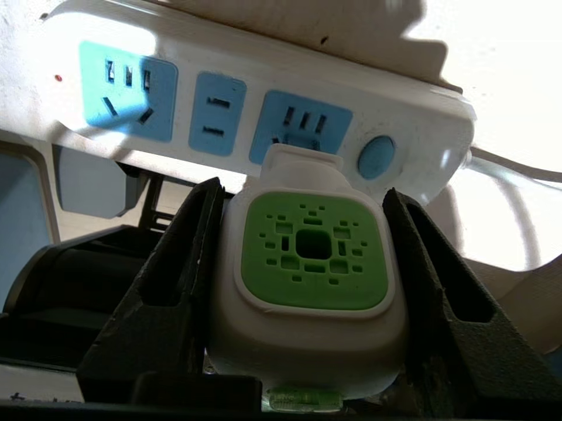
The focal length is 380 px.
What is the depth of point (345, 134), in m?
0.153
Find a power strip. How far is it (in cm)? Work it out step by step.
Position in the image: (167, 83)
Edge pixels: (40, 54), (468, 147)
Span in the image = √((468 − 40)² + (147 − 54)²) = 438 px
True span ≈ 16.9 cm
Distance from the camera = focal length × true span / span in the image = 380 × 16.9 / 438 = 14.7 cm
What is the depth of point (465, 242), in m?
0.228
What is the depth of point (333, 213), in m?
0.090
